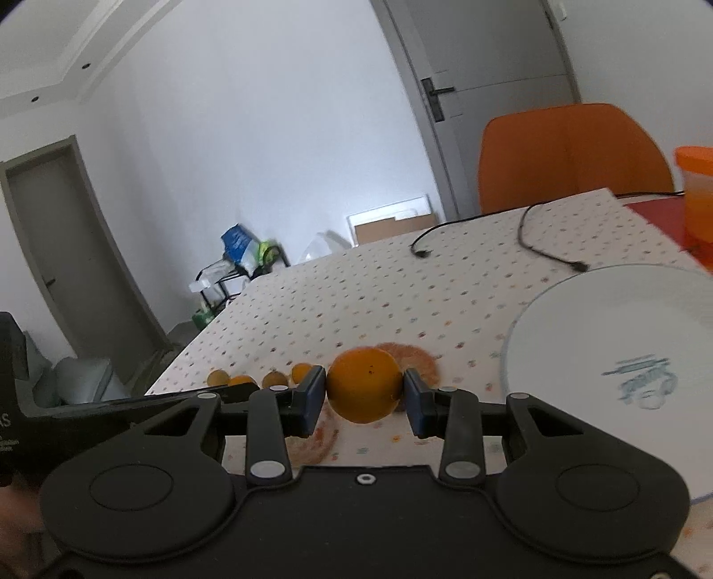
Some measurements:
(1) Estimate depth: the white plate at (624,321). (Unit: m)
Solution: 0.204 m
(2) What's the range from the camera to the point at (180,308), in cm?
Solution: 253.9 cm
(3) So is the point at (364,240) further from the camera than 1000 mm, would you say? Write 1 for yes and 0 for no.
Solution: 1
